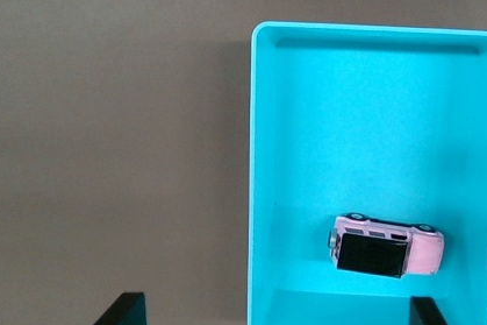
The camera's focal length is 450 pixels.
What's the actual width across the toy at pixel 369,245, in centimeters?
I'd estimate 5.9 centimeters.
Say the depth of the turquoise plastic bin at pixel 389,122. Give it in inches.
About 19.6 inches from the camera.
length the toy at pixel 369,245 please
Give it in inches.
I'd say 5.0 inches.
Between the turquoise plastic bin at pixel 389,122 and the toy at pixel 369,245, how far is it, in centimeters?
They're about 13.4 centimeters apart.
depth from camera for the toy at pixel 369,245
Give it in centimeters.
About 47.4 centimeters.
